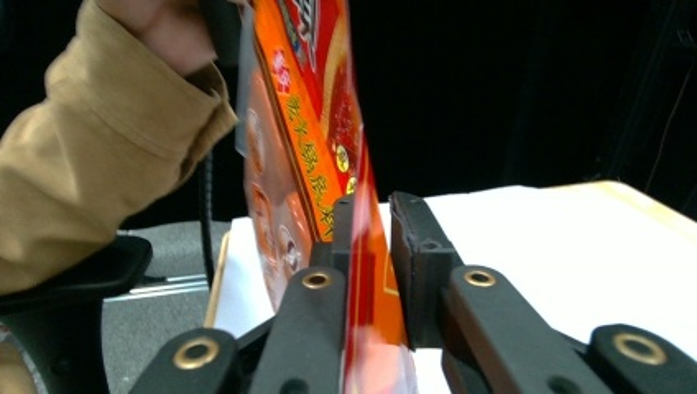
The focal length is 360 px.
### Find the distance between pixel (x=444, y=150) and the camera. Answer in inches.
51 inches from the camera.

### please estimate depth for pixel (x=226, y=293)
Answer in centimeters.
That's 34 centimeters.

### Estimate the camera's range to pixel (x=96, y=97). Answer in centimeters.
Depth: 26 centimeters.

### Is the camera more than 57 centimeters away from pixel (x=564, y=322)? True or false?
False.

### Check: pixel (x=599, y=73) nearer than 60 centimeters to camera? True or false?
False.

